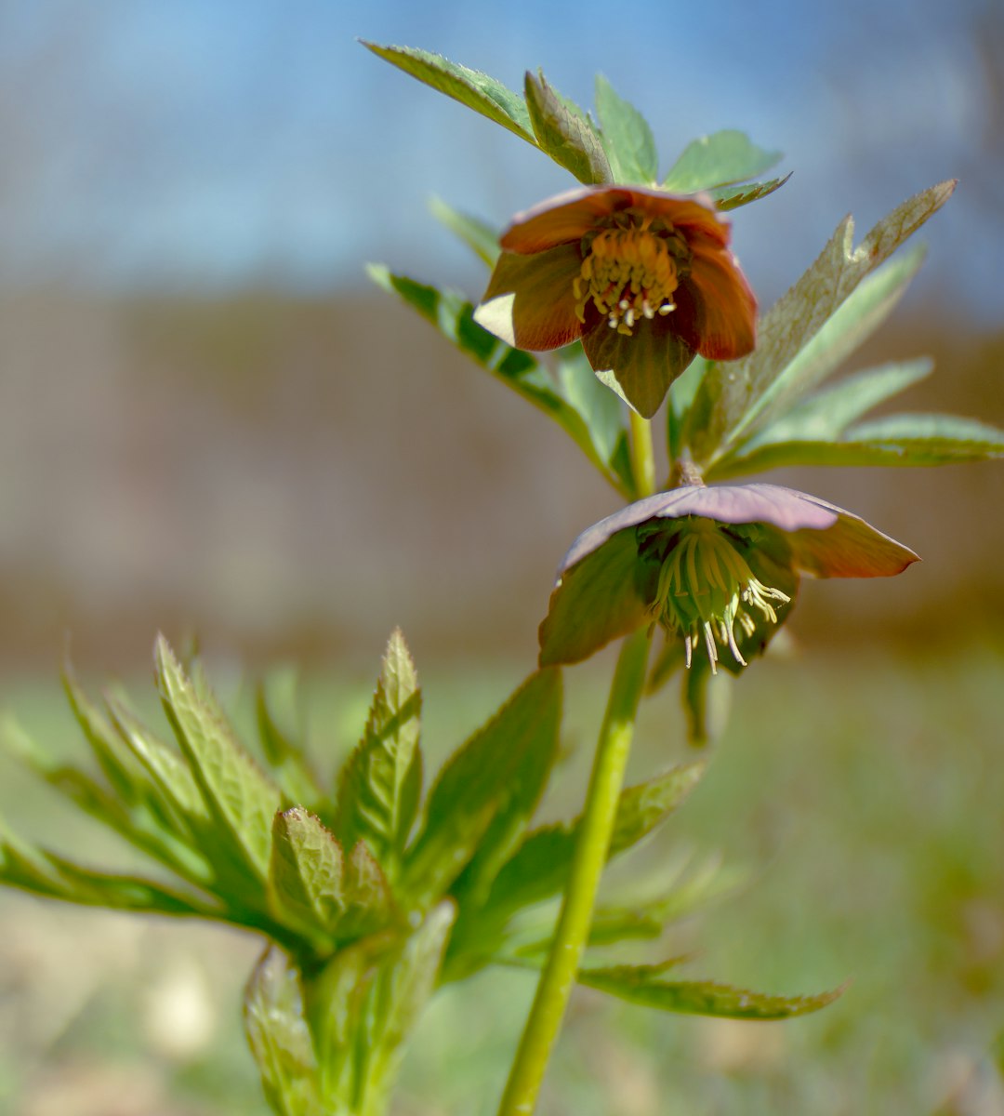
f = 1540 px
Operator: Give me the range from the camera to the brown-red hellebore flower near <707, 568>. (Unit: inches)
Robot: 8.1 inches
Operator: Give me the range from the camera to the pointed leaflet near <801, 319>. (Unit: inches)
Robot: 8.0 inches
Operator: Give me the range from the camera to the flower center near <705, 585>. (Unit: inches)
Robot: 8.1 inches
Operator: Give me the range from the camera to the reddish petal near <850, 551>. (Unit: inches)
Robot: 7.9 inches
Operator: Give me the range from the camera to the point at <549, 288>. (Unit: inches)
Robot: 8.2 inches
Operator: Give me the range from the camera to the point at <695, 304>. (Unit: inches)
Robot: 8.0 inches
